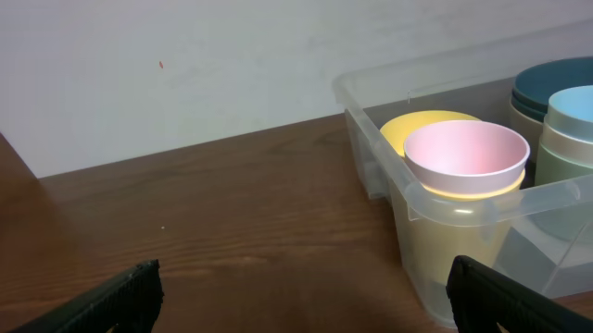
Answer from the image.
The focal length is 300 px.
Is the gripper going to be short of the blue bowl near (x=552, y=77) even after moving 40 centimeters in the direction it points?
1. No
2. Yes
Answer: 1
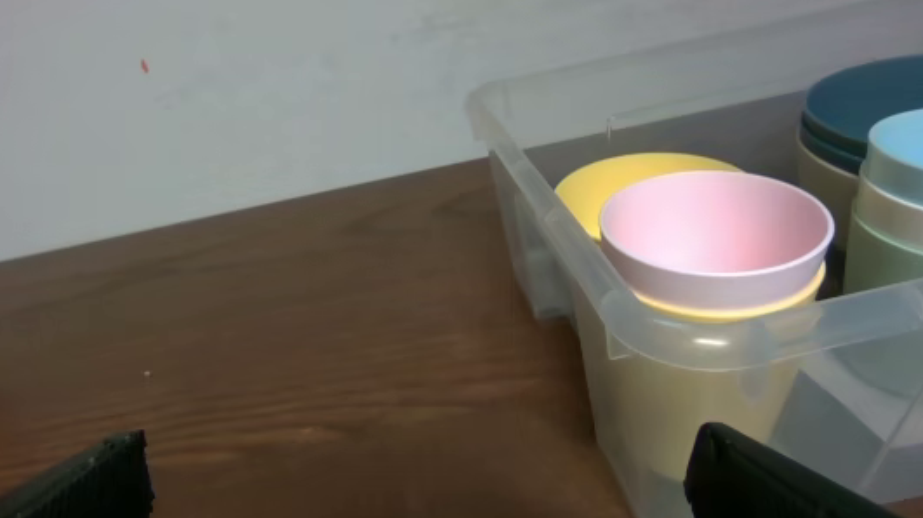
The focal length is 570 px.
Is the gripper going to be short of the blue bowl near (x=880, y=89) even after moving 21 centimeters in the direction it points?
1. Yes
2. No
Answer: 1
